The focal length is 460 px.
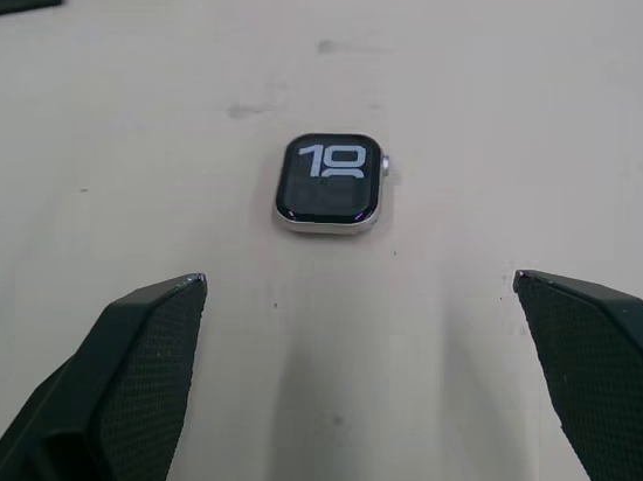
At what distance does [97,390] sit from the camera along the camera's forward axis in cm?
6.0

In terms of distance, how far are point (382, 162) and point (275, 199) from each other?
4.0 centimetres

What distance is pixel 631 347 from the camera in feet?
0.22

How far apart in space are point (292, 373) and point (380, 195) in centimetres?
6.4

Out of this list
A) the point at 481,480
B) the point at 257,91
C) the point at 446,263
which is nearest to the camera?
the point at 481,480

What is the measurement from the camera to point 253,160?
173mm

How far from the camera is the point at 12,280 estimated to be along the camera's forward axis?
0.489 feet

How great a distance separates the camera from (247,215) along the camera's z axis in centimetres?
16.0

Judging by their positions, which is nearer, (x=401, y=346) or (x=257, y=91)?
(x=401, y=346)

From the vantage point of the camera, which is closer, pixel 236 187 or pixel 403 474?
pixel 403 474

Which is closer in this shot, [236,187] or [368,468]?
[368,468]

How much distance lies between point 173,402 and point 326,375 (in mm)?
57

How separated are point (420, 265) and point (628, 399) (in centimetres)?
8.2

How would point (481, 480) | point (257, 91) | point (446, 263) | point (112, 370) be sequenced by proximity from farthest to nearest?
point (257, 91), point (446, 263), point (481, 480), point (112, 370)

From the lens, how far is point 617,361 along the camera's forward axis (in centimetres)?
7.0

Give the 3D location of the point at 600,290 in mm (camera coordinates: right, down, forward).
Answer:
(50, 9, 83)

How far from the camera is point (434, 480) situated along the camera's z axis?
0.12m

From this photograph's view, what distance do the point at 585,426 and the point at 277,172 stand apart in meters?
0.12

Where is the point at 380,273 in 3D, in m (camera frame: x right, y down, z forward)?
(0.019, 0.011, 0.146)

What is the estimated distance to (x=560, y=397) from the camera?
3.43 inches

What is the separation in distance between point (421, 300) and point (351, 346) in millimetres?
26

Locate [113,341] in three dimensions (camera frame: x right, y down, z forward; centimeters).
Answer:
(-3.1, 1.5, 6.7)

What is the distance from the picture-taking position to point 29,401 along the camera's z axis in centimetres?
6.0
